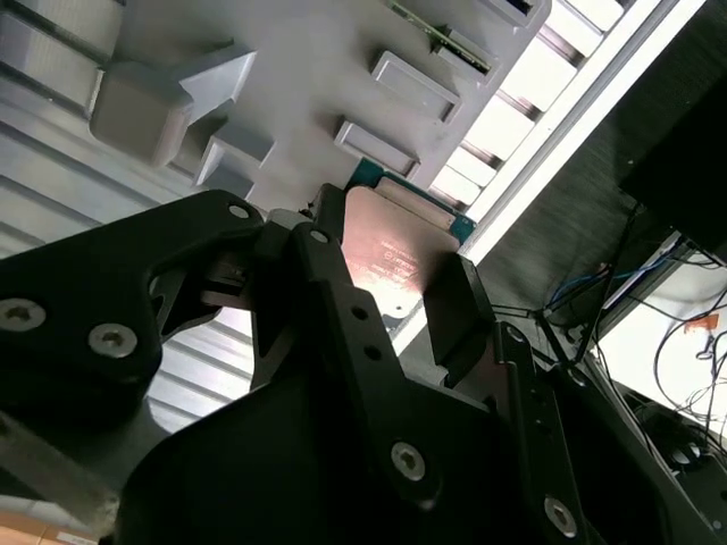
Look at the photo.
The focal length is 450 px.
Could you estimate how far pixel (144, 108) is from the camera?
about 15.7 centimetres

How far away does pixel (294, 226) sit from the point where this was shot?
about 11.6 centimetres

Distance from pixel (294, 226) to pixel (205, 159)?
about 17.7 centimetres

